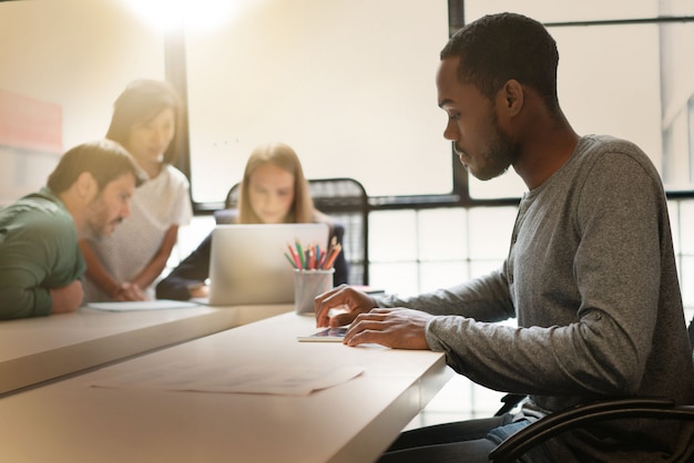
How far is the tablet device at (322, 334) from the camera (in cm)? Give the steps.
Endpoints: (297, 338), (346, 333)
Real size ≈ 9.0 cm
Apparent size = sqrt((346 - 297)^2 + (338 - 333)^2) = 49 px
Focal length ≈ 790 px
Distance = focal length * real size / apparent size = 790 * 9.0 / 49 = 145.1 cm
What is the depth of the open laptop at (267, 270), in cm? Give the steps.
Endpoints: (210, 246), (327, 246)
Real size ≈ 31.8 cm
Apparent size = 327 - 210 = 117 px
Distance = focal length * real size / apparent size = 790 * 31.8 / 117 = 214.7 cm
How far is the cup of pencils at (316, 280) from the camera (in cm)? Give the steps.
Endpoints: (297, 239), (297, 314)
Real size ≈ 18.3 cm
Apparent size = 314 - 239 = 75 px
Distance = focal length * real size / apparent size = 790 * 18.3 / 75 = 192.8 cm
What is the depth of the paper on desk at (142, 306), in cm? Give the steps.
Endpoints: (89, 308), (199, 303)
Real size ≈ 30.3 cm
Apparent size = sqrt((199 - 89)^2 + (308 - 303)^2) = 110 px
Distance = focal length * real size / apparent size = 790 * 30.3 / 110 = 217.6 cm
